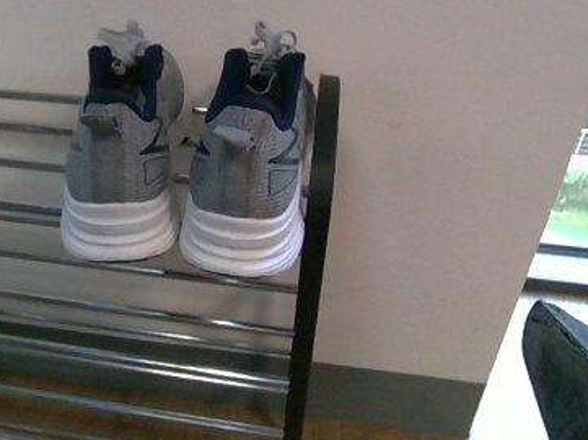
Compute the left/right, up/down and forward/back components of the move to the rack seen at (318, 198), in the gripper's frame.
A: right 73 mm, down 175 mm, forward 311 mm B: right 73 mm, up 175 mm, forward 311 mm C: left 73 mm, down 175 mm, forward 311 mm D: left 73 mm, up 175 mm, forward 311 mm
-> A: right 73 mm, down 175 mm, forward 311 mm
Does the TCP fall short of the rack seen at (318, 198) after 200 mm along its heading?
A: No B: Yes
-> B: Yes
